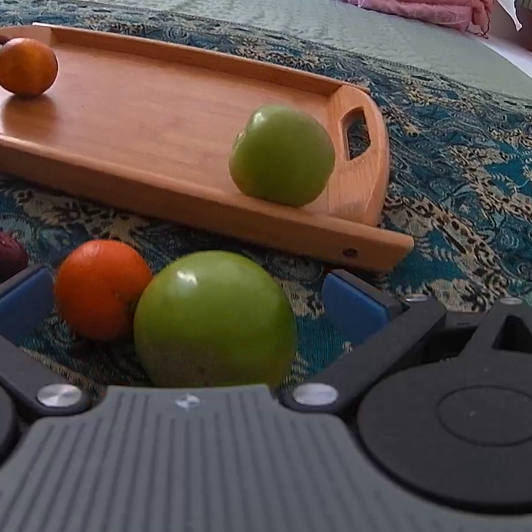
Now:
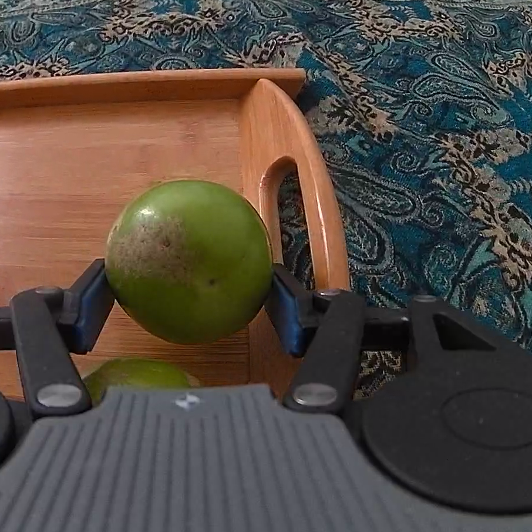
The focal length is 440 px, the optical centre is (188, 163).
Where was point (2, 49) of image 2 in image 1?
[160, 39]
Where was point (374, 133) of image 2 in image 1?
[407, 132]
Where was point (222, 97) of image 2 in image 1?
[317, 92]
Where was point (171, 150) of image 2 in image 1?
[285, 102]
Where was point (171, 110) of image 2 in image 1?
[285, 88]
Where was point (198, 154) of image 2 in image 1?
[301, 108]
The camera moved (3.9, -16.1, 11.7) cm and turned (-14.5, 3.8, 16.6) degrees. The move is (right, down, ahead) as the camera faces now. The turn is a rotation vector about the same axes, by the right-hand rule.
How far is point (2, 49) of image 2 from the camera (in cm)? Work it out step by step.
Same point in image 1: (160, 39)
Lens distortion: too large to triangulate
Estimated depth: about 37.1 cm
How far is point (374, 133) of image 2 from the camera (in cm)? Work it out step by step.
Same point in image 1: (407, 132)
Lens distortion: too large to triangulate
Estimated depth: about 25.3 cm
